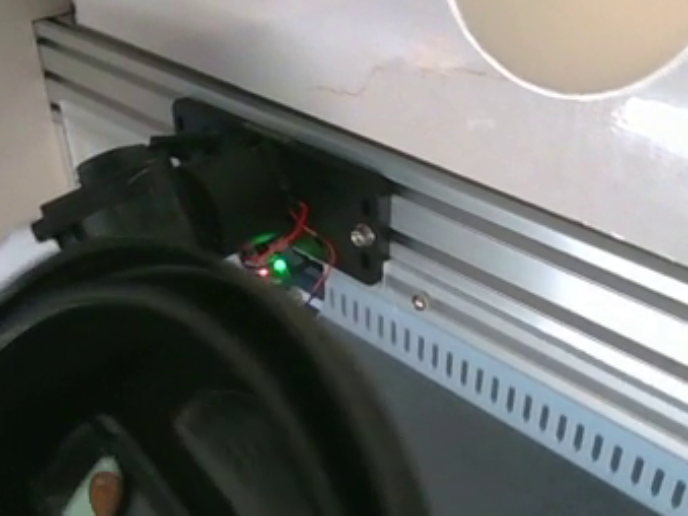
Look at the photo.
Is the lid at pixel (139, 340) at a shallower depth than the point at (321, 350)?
no
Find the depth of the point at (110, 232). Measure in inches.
about 16.7 inches
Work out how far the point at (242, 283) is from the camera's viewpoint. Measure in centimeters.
about 9.3 centimeters
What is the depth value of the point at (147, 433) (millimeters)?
about 116 millimeters
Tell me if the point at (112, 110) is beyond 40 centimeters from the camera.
yes
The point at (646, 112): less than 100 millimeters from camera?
no
